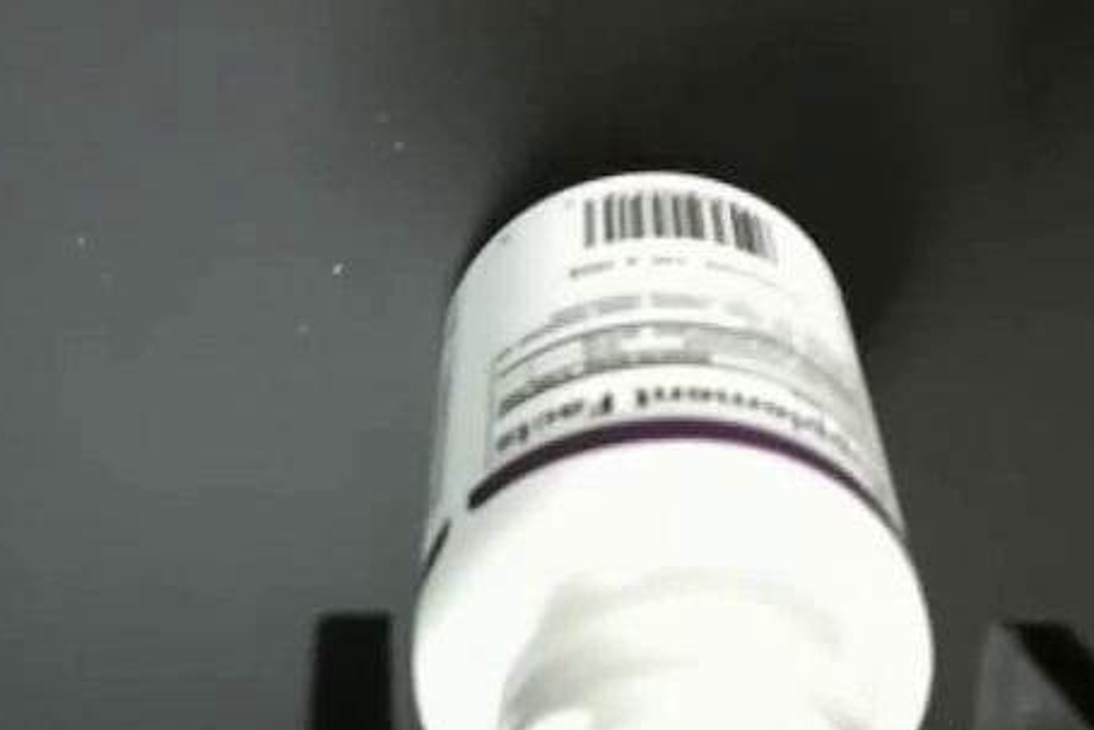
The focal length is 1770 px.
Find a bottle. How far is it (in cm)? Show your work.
Pixel: (666, 608)
Edge pixels: (425, 565), (926, 616)
Size in pixels = √((926 - 425)² + (616 - 565)²) = 504 px
True size ≈ 5.1 cm
Distance from the camera = focal length · true size / size in pixels = 1770 · 5.1 / 504 = 17.9 cm
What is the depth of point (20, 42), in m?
0.237
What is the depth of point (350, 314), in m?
0.252
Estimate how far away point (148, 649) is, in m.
0.281
